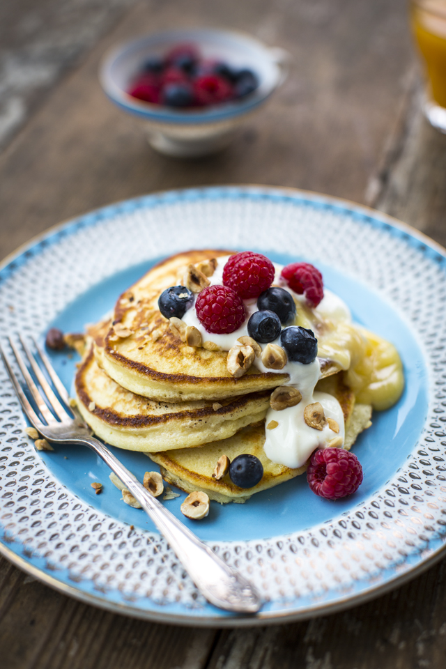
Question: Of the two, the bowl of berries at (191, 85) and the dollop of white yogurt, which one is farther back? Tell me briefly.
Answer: The bowl of berries is farther.

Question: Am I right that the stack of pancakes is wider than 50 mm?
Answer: yes

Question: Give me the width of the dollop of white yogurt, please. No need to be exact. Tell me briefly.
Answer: Approximately 51 mm.

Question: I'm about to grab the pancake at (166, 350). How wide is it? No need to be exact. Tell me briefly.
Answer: Maybe 93 mm.

